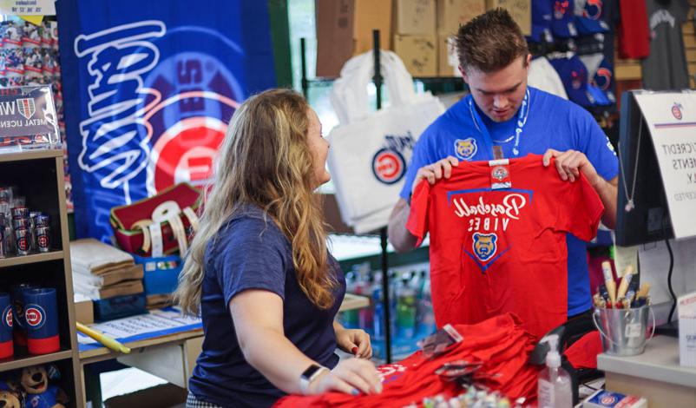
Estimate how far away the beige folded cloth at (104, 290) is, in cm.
322.5
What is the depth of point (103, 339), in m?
2.838
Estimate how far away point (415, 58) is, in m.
4.188
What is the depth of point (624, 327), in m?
1.700
